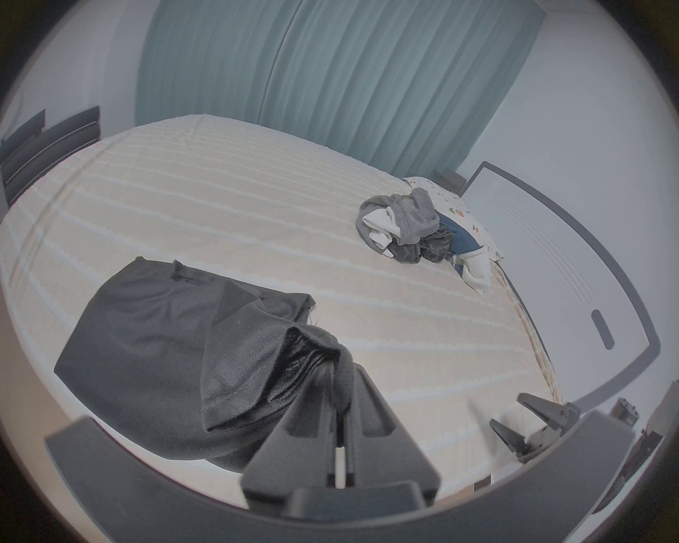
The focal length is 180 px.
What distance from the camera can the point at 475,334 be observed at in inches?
14.38

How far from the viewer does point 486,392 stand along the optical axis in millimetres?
263

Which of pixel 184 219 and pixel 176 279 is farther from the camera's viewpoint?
pixel 184 219

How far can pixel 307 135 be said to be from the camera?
1264 mm

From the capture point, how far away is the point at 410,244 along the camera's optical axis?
402 millimetres

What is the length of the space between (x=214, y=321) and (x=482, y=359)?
0.497 metres

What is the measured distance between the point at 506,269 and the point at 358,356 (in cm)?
95.8

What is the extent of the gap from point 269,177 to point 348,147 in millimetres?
1155

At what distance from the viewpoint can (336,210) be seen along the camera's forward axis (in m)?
0.478

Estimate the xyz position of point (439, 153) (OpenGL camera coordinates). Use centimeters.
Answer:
(86.1, 101.3, -128.9)

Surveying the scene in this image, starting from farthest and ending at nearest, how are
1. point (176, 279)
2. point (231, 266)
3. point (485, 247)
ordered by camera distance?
point (485, 247), point (231, 266), point (176, 279)

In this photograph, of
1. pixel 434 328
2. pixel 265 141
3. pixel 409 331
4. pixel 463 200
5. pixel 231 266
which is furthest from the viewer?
pixel 463 200

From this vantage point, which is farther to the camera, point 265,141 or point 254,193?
point 265,141

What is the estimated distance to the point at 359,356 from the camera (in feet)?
0.778

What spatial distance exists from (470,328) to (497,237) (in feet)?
2.560

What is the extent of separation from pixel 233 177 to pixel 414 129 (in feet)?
4.737

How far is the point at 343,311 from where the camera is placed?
277mm

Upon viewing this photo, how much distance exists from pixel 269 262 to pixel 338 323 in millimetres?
145

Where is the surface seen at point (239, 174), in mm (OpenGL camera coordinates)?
(-273, 267, -430)

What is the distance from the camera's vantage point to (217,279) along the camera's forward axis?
207 millimetres

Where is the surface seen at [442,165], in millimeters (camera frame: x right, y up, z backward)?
(923, 946, -1366)

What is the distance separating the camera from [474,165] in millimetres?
1116

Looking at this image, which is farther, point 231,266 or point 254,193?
point 254,193
